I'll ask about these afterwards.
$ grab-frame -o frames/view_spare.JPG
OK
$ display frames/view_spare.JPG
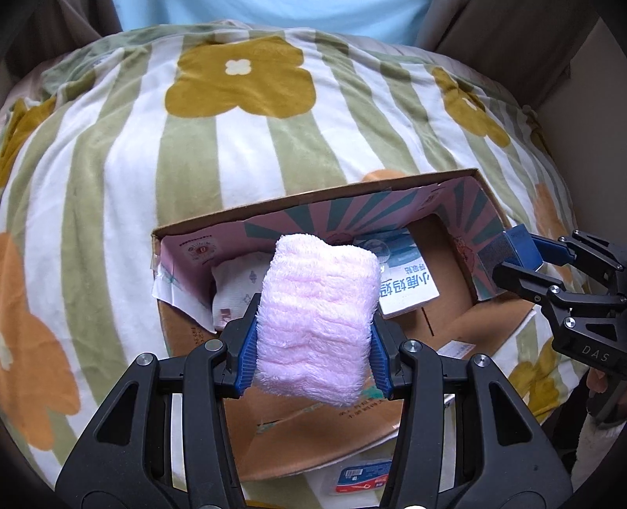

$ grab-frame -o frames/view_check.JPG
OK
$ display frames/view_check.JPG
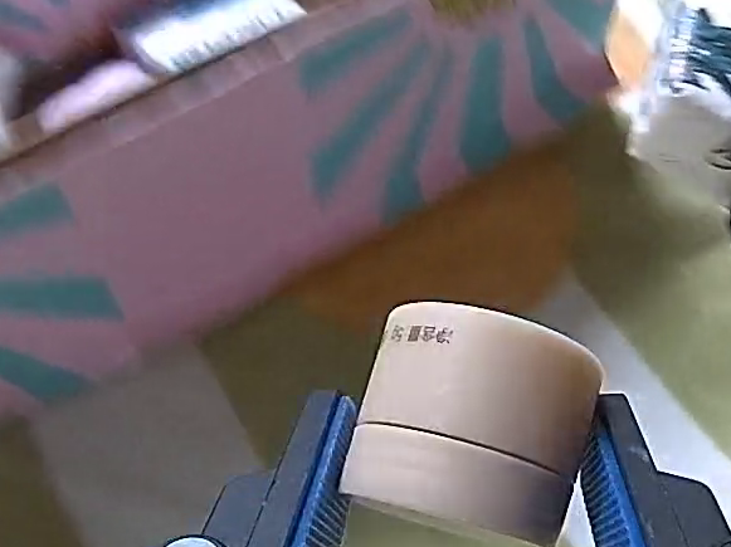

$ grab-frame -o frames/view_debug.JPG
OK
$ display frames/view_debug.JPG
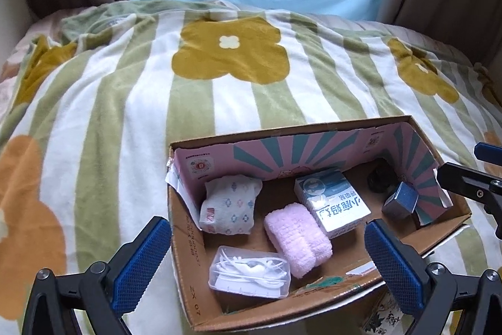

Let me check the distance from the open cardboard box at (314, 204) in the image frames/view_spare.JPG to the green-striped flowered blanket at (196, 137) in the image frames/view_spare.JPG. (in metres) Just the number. 0.188
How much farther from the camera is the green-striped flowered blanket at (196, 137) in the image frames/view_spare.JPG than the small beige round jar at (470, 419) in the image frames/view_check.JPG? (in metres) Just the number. 0.152
